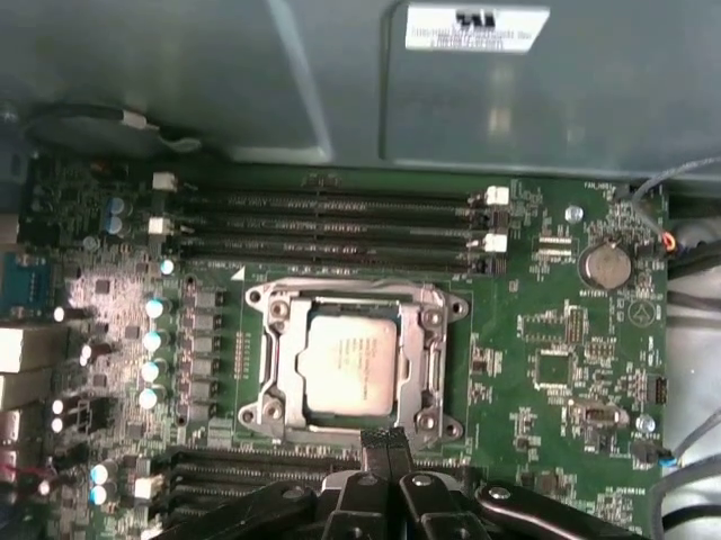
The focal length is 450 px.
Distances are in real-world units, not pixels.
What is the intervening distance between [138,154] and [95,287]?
6.7 cm

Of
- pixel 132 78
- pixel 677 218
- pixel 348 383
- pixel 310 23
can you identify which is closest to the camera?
pixel 310 23

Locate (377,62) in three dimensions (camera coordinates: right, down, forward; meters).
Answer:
(0.005, -0.056, 0.118)

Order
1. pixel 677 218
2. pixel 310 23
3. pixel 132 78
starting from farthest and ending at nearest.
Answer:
pixel 677 218, pixel 132 78, pixel 310 23

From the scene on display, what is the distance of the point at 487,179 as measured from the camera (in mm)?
207

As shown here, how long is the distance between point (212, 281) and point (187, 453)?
0.080m

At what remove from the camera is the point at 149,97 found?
154 mm

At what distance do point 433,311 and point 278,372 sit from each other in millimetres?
75

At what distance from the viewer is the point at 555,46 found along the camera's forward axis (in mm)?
106

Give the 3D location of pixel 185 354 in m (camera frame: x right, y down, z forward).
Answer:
(-0.081, 0.038, 0.209)

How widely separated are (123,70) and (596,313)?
21.0cm

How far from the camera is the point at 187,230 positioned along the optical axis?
0.676 ft

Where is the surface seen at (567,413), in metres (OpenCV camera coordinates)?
(0.096, 0.064, 0.203)

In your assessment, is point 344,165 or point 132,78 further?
point 344,165

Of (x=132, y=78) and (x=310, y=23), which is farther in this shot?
(x=132, y=78)

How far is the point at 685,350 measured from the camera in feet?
0.711

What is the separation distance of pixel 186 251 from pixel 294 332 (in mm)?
64

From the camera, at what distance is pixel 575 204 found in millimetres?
208

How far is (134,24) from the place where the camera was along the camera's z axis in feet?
0.366

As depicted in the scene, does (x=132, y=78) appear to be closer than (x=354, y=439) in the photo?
Yes

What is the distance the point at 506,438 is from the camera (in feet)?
0.667

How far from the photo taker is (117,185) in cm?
21.4

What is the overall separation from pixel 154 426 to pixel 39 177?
132mm
